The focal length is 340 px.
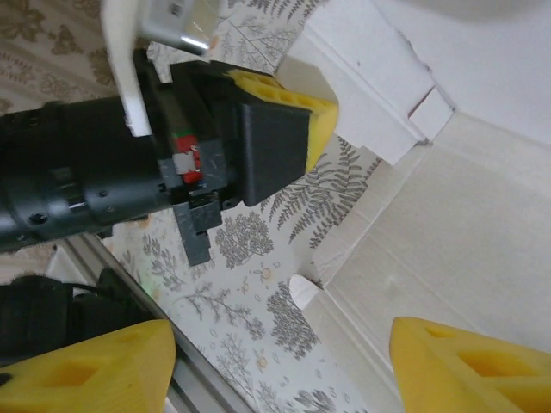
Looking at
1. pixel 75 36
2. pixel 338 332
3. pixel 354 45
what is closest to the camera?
pixel 354 45

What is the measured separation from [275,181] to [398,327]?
10.1cm

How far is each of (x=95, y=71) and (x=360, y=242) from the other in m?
0.56

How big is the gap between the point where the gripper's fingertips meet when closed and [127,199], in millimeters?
88

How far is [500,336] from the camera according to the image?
183 millimetres

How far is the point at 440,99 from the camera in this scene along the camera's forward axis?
213mm

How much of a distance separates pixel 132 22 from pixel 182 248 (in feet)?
0.98

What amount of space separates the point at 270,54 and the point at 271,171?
23.4 centimetres

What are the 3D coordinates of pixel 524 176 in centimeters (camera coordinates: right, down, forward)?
(14.2, -1.7, 19.2)

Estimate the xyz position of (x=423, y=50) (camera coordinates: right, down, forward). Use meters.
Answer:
(0.076, -0.082, 0.175)

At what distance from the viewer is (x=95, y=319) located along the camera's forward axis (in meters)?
0.34

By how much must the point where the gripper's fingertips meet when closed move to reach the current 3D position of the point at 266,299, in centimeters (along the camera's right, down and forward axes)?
(-1.1, 4.4, 19.4)

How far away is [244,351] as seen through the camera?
0.29 metres

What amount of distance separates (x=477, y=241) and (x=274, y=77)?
15.2 centimetres

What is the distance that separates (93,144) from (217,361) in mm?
242

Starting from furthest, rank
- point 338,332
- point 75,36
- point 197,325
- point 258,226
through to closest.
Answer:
1. point 75,36
2. point 197,325
3. point 258,226
4. point 338,332

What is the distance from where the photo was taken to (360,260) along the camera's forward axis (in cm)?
24.3

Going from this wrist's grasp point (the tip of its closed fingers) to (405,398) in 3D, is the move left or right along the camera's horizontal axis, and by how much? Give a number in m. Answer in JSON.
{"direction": "right", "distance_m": 0.031}

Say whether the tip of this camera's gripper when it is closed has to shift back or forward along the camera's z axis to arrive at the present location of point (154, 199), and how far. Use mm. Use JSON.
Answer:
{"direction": "forward", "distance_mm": 51}

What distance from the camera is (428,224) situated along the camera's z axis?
0.22m

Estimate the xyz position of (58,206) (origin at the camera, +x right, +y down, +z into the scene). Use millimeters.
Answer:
(-86, 0, 130)

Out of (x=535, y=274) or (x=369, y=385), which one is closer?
(x=535, y=274)

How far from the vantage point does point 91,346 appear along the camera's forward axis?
74mm

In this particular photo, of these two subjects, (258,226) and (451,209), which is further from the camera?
(258,226)

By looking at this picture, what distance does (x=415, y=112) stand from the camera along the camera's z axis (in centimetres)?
21.0

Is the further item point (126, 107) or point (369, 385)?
point (369, 385)

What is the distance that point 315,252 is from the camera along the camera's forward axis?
0.877ft
